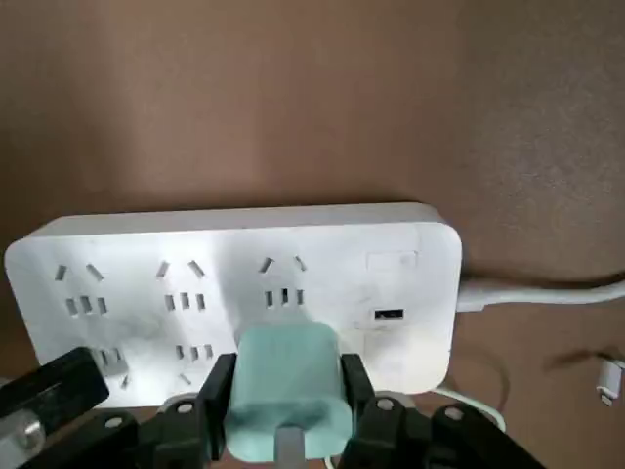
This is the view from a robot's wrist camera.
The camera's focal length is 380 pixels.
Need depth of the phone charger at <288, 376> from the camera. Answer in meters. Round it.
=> approx. 0.13 m
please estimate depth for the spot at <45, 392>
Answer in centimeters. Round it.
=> approx. 14 cm
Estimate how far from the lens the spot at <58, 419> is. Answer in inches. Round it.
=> approx. 6 in
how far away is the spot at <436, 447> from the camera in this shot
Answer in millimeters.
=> approx. 96 mm
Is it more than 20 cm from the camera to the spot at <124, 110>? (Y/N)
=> N
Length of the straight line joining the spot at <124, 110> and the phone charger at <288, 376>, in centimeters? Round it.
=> approx. 12 cm
